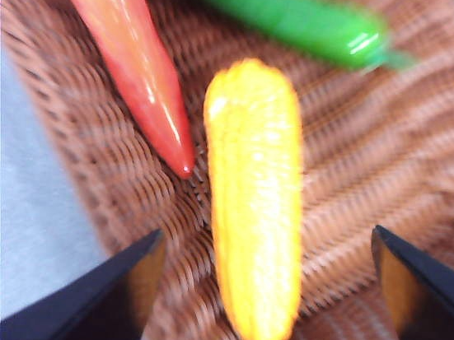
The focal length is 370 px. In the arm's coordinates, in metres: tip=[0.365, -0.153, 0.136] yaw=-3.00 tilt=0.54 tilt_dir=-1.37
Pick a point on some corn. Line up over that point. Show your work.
Corn: pixel (253, 197)
Spot straight below the gripper: (276, 231)
Offset right in the picture ≈ -0.011 m
Offset up in the picture ≈ 0.015 m
Picture right, in the arm's axes = (cos(yaw), sin(yaw)) = (cos(-3.00), sin(-3.00)) = (-0.990, -0.141)
Picture up, in the arm's axes = (-sin(yaw), cos(yaw)) = (0.141, -0.990)
Move = offset right × picture right + offset up × picture up = -0.011 × (-0.990, -0.141) + 0.015 × (0.141, -0.990) = (0.013, -0.013) m
Target = tip + move = (0.365, -0.153) + (0.013, -0.013) = (0.378, -0.166) m
Distance to move = √(0.013² + (-0.013)²) = 0.018 m
Lined up already (within 0.02 m)? 0.018 < 0.02, so yes
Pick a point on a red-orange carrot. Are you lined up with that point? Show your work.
Red-orange carrot: pixel (124, 49)
Spot straight below the gripper: (276, 231)
Offset right in the picture ≈ -0.078 m
Offset up in the picture ≈ 0.091 m
Picture right, in the arm's axes = (cos(yaw), sin(yaw)) = (cos(-3.00), sin(-3.00)) = (-0.990, -0.141)
Picture up, in the arm's axes = (-sin(yaw), cos(yaw)) = (0.141, -0.990)
Move = offset right × picture right + offset up × picture up = -0.078 × (-0.990, -0.141) + 0.091 × (0.141, -0.990) = (0.090, -0.079) m
Target = tip + move = (0.365, -0.153) + (0.090, -0.079) = (0.455, -0.232) m
Distance to move = √(0.090² + (-0.079)²) = 0.120 m
Lined up (within 0.02 m)? 0.120 ≥ 0.02, so no
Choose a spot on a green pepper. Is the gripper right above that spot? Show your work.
Green pepper: pixel (289, 15)
Spot straight below the gripper: (276, 231)
Offset right in the picture ≈ 0.007 m
Offset up in the picture ≈ 0.116 m
Picture right, in the arm's axes = (cos(yaw), sin(yaw)) = (cos(-3.00), sin(-3.00)) = (-0.990, -0.141)
Picture up, in the arm's axes = (-sin(yaw), cos(yaw)) = (0.141, -0.990)
Move = offset right × picture right + offset up × picture up = 0.007 × (-0.990, -0.141) + 0.116 × (0.141, -0.990) = (0.009, -0.116) m
Target = tip + move = (0.365, -0.153) + (0.009, -0.116) = (0.374, -0.269) m
Distance to move = √(0.009² + (-0.116)²) = 0.116 m
Lined up (within 0.02 m)? 0.116 ≥ 0.02, so no
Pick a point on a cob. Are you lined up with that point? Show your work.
Cob: pixel (264, 279)
Spot straight below the gripper: (276, 231)
Offset right in the picture ≈ -0.006 m
Offset up in the picture ≈ -0.021 m
Picture right, in the arm's axes = (cos(yaw), sin(yaw)) = (cos(-3.00), sin(-3.00)) = (-0.990, -0.141)
Picture up, in the arm's axes = (-sin(yaw), cos(yaw)) = (0.141, -0.990)
Move = offset right × picture right + offset up × picture up = -0.006 × (-0.990, -0.141) + (-0.021) × (0.141, -0.990) = (0.003, 0.022) m
Target = tip + move = (0.365, -0.153) + (0.003, 0.022) = (0.368, -0.131) m
Distance to move = √(0.003² + 0.022²) = 0.022 m
Lined up (within 0.02 m)? 0.022 ≥ 0.02, so no
